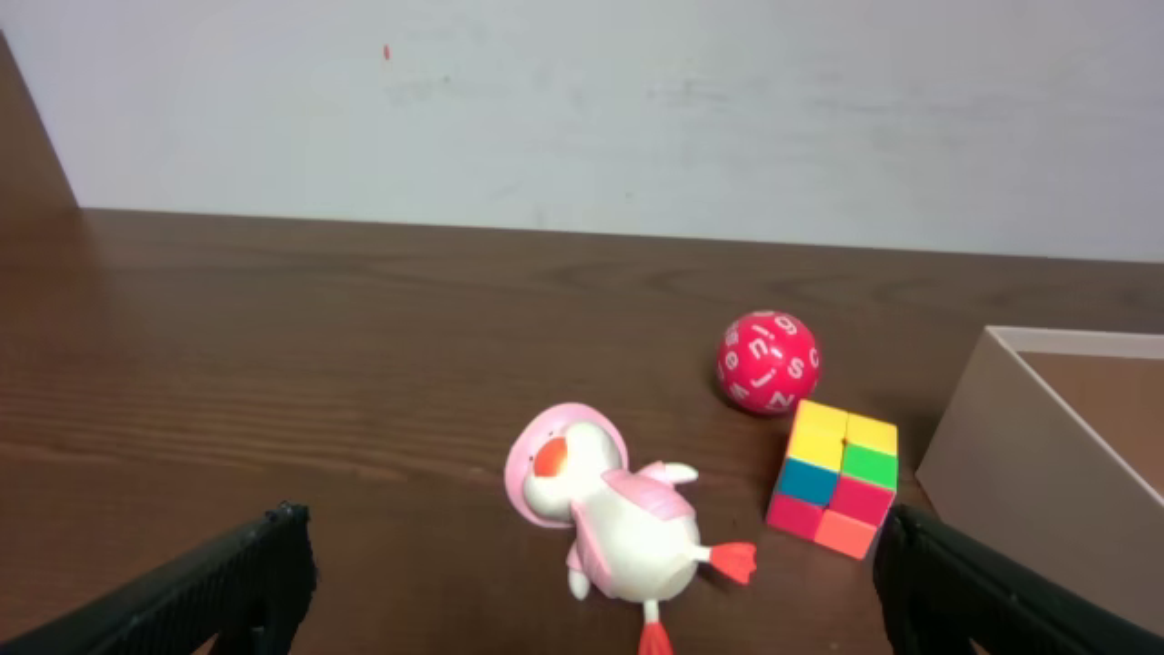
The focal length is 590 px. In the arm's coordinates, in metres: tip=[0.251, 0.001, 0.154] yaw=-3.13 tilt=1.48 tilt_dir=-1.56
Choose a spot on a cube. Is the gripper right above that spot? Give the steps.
Cube: at (833, 477)
Where the gripper would land: below the picture
Gap right in the picture ~ 0.120 m
Gap up in the picture ~ 0.133 m
Picture right, in the arm's axes = (cos(yaw), sin(yaw)) = (cos(-3.13), sin(-3.13)) = (-1.000, -0.012)
Picture up, in the arm's axes = (-sin(yaw), cos(yaw)) = (0.012, -1.000)
Move = gap right * picture right + gap up * picture up = 0.120 * (-1.000, -0.012) + 0.133 * (0.012, -1.000) = (-0.118, -0.134) m
Goal = tip + move = (0.251, 0.001) + (-0.118, -0.134) = (0.133, -0.133) m
Length of the move = sqrt((-0.118)**2 + (-0.134)**2) = 0.179 m
Lined up (within 0.02 m)? 0.179 >= 0.02, so no
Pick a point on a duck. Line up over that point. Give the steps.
Duck: at (610, 519)
Where the gripper would land: below the picture
Gap right in the picture ~ 0.016 m
Gap up in the picture ~ 0.108 m
Picture right, in the arm's axes = (cos(yaw), sin(yaw)) = (cos(-3.13), sin(-3.13)) = (-1.000, -0.012)
Picture up, in the arm's axes = (-sin(yaw), cos(yaw)) = (0.012, -1.000)
Move = gap right * picture right + gap up * picture up = 0.016 * (-1.000, -0.012) + 0.108 * (0.012, -1.000) = (-0.015, -0.108) m
Goal = tip + move = (0.251, 0.001) + (-0.015, -0.108) = (0.236, -0.107) m
Length of the move = sqrt((-0.015)**2 + (-0.108)**2) = 0.109 m
Lined up before moving (within 0.02 m)? 0.109 >= 0.02, so no
